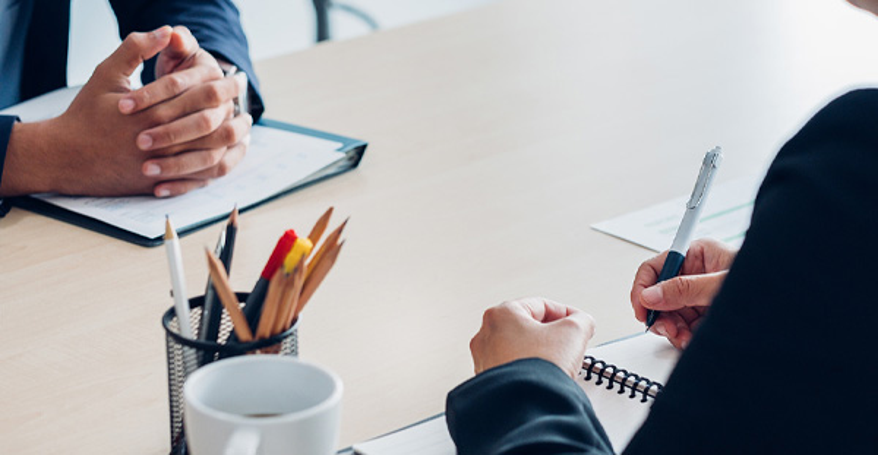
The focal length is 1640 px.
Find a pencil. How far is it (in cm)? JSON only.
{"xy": [211, 293], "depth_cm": 99.8}
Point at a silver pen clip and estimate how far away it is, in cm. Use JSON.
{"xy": [706, 176], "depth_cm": 124.8}
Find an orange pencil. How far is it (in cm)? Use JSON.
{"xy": [316, 277], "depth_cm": 96.8}
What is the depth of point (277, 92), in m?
1.766
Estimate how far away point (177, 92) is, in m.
1.453
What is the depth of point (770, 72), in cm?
185.2
